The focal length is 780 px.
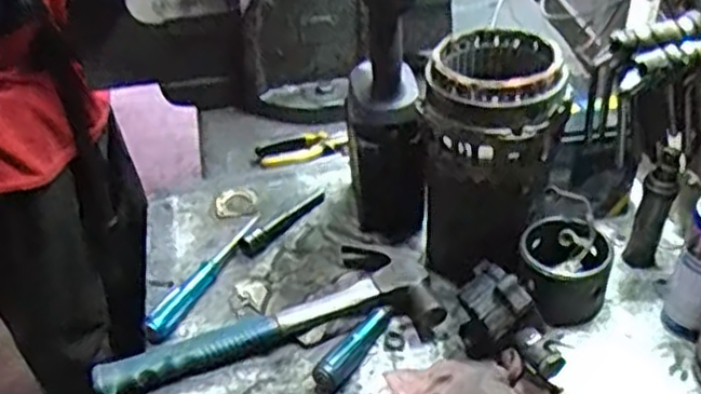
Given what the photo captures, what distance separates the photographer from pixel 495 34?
760mm

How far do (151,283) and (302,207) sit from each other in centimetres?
19.5

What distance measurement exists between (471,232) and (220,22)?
54.8 cm

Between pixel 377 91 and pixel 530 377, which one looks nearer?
pixel 530 377

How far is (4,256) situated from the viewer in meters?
1.26

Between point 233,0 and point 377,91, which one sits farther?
point 233,0

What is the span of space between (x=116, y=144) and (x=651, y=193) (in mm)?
826

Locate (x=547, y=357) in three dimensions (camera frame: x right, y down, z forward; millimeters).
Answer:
(171, 140, 678)

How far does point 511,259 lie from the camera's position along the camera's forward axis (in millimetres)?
761

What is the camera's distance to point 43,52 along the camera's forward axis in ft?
3.45

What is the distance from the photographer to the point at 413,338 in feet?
2.53

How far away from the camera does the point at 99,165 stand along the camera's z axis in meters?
1.24

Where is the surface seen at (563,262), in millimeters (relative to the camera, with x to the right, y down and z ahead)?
(212, 66, 782)

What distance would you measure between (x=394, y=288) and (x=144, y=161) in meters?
1.91

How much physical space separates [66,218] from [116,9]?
38.2 centimetres

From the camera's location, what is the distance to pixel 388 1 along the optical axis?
704 millimetres

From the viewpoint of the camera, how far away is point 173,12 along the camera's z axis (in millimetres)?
1069

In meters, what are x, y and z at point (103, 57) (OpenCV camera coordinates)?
(-0.335, -0.188, 1.069)

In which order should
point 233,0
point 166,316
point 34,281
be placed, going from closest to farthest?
point 166,316 → point 233,0 → point 34,281

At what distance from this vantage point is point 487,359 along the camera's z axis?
0.73m

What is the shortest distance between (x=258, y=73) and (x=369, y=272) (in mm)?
414

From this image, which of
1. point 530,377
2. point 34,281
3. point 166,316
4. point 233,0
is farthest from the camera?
point 34,281
